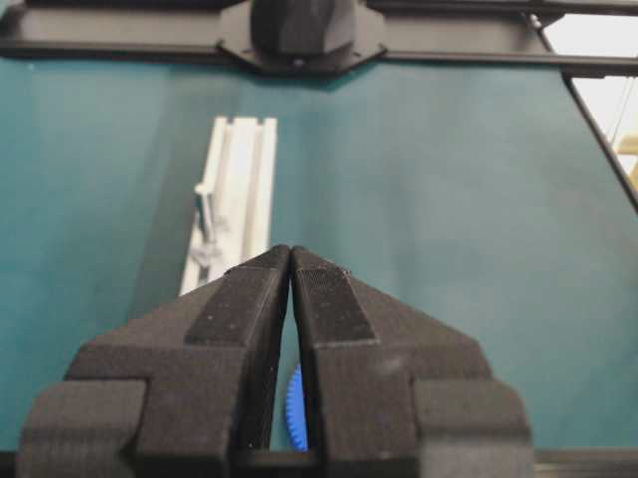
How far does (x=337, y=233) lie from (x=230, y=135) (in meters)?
0.155

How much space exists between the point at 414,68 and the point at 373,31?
0.229 feet

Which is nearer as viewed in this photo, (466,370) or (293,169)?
(466,370)

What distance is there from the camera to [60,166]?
0.610m

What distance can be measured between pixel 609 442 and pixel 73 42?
707mm

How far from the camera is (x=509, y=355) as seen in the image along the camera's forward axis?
1.486ft

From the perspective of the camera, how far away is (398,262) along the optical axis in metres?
0.533

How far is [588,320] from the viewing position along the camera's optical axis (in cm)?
47.8

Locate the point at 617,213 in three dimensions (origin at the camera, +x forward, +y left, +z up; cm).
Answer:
(58.9, -28.9, 2.0)

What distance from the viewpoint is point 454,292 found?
1.664ft

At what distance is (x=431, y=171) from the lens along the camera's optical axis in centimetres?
62.9

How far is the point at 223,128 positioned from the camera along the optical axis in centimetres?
63.4

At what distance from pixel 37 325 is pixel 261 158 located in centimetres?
24.6

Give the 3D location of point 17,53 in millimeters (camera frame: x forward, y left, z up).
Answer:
(761, 350, 219)

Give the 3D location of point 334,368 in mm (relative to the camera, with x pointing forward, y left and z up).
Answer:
(92, -4, -19)

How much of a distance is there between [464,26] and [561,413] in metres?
0.609

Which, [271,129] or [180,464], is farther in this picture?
[271,129]

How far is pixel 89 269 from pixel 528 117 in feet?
1.627

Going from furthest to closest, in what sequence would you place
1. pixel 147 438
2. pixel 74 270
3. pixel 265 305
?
pixel 74 270
pixel 265 305
pixel 147 438

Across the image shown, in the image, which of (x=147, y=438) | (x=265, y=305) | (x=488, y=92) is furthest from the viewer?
(x=488, y=92)

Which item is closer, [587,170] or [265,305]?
[265,305]

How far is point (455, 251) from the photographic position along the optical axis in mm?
545

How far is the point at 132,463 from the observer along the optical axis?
0.259 ft
